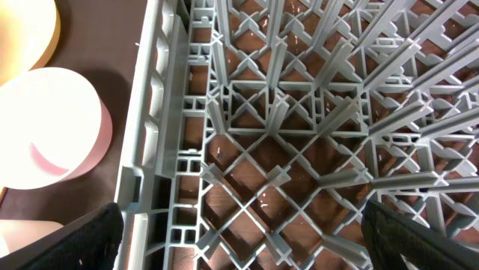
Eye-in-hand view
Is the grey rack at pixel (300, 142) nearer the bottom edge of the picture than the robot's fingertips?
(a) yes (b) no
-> b
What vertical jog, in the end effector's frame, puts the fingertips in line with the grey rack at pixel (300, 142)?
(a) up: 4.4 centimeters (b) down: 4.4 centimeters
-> b
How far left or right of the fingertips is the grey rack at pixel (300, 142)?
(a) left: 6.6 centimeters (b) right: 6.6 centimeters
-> b
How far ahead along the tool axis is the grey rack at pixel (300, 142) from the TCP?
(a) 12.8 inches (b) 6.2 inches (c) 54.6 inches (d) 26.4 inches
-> b
